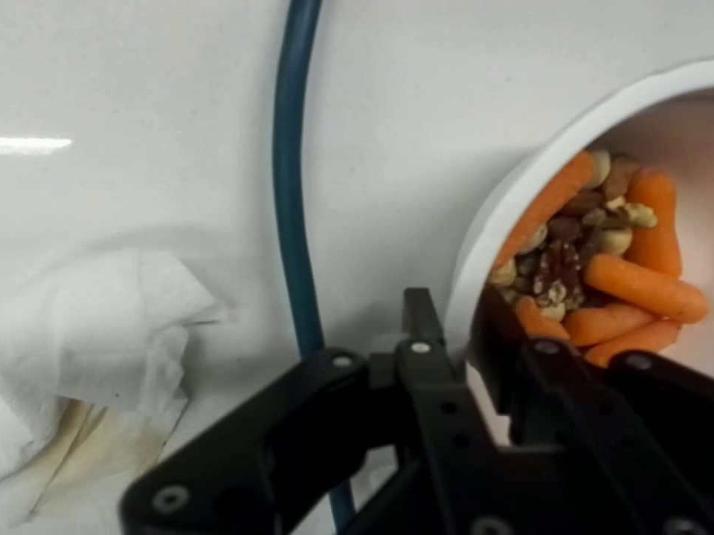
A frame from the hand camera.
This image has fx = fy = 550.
Assess if the spot at x=474, y=475 is at a larger distance from the camera than the crumpled napkin at x=96, y=334. True or false? false
Please tell me the depth of the spot at x=328, y=169 as seen from the camera. (Unit: centimeters) No need to be exact. 17
Work out which of the spot at x=428, y=368 and the spot at x=572, y=443 is closer to the camera. spot at x=572, y=443
